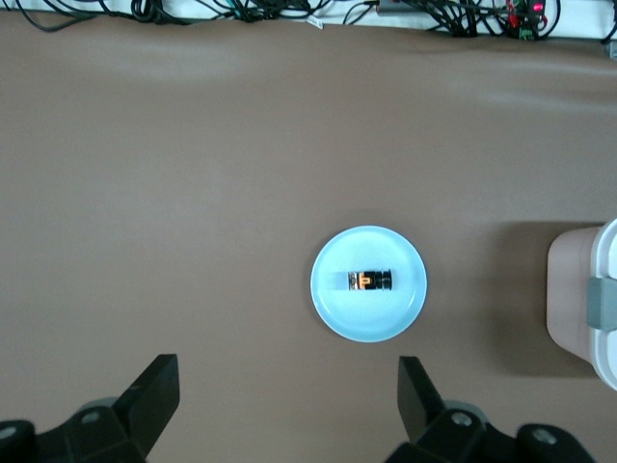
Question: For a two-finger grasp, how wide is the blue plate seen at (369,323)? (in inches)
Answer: Roughly 7.4 inches

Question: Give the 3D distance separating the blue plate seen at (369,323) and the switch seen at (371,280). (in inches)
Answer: Roughly 3.2 inches

